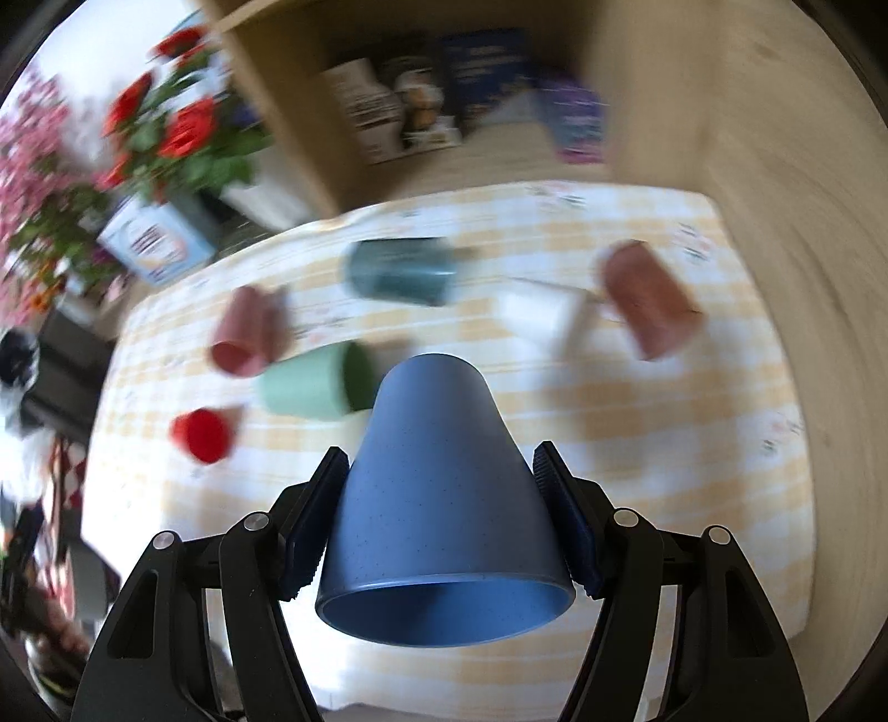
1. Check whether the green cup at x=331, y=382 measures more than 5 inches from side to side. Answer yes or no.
no
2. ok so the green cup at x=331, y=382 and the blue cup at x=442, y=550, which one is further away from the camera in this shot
the green cup
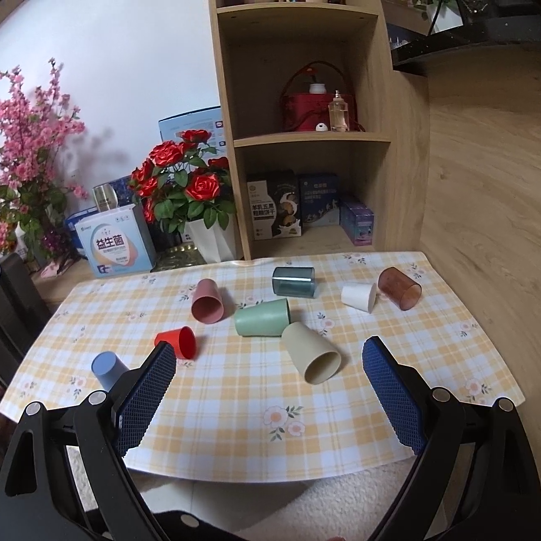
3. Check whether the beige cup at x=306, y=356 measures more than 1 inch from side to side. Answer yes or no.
yes
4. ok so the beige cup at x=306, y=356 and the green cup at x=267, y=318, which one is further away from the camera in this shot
the green cup
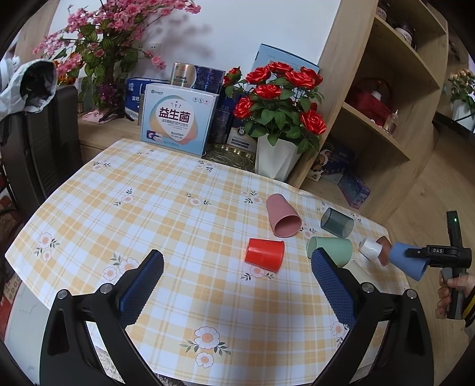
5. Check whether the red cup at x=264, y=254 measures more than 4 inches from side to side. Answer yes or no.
no
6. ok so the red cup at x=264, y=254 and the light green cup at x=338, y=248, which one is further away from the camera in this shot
the light green cup
